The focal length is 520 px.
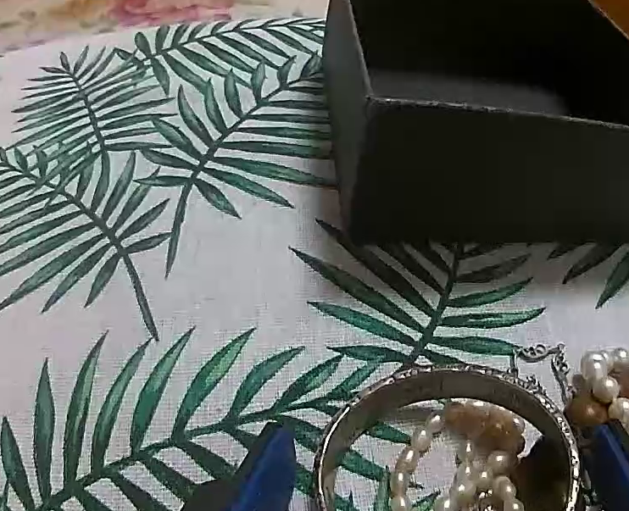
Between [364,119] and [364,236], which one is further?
[364,236]

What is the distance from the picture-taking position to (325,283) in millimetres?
161

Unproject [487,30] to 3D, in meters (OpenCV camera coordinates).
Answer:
(0.078, -0.111, 0.228)

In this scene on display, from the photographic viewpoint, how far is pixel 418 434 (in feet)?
0.42

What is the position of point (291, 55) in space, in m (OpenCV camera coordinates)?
(-0.015, -0.099, 0.249)

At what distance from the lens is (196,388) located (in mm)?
136

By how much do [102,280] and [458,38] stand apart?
0.622ft

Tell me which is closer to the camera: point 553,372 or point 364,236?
point 553,372

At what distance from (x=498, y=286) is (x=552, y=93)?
0.14 meters

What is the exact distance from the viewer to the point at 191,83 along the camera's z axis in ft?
0.74

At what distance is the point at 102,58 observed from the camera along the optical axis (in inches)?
9.56

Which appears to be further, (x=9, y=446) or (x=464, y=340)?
(x=464, y=340)

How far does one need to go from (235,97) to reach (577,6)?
17.1 cm

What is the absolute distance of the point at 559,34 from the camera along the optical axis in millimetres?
226

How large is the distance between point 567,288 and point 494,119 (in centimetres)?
7.1

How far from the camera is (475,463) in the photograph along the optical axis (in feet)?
0.39

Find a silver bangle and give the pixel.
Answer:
[359,424]

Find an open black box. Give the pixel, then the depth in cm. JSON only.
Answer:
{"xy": [513, 119], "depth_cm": 13.0}

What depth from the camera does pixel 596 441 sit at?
0.09 meters
